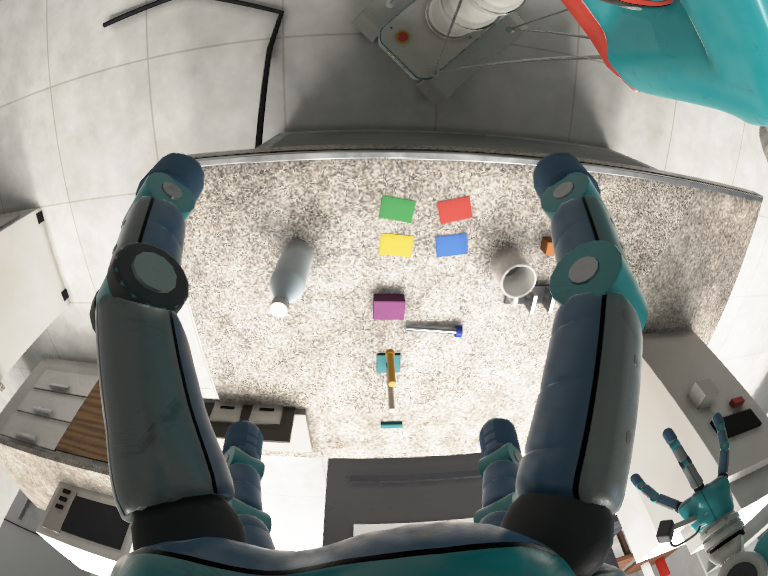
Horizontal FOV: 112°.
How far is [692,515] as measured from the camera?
12.74 inches

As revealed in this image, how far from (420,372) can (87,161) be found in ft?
5.785

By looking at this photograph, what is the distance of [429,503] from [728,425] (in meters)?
1.850

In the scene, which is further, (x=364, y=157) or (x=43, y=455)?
(x=43, y=455)

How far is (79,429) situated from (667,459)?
2487 mm

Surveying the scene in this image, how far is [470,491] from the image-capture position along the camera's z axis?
2.188 meters

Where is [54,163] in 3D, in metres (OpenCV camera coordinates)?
(-1.642, -0.621, 1.413)

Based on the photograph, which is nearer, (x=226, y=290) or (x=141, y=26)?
(x=226, y=290)

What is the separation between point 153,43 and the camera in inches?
47.92

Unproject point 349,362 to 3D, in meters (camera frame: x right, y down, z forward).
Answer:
(-0.088, 0.190, 0.989)

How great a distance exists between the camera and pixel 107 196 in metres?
1.532

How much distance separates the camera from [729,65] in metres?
0.185

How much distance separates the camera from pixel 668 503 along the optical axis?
0.373 meters

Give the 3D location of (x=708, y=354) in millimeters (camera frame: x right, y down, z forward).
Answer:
(975, 200, 892)

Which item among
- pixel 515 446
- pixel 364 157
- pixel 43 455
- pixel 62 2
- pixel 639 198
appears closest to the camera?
pixel 515 446

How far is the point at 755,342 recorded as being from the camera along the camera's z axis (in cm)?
224.1

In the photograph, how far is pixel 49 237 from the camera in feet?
5.261

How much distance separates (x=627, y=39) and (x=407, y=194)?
1.713 ft

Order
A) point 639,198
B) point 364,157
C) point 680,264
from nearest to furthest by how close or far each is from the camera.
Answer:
point 364,157, point 639,198, point 680,264

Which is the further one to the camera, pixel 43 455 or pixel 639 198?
pixel 43 455

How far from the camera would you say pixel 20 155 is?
135.9 cm

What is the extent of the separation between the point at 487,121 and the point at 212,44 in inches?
45.62

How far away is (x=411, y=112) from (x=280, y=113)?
52.0cm
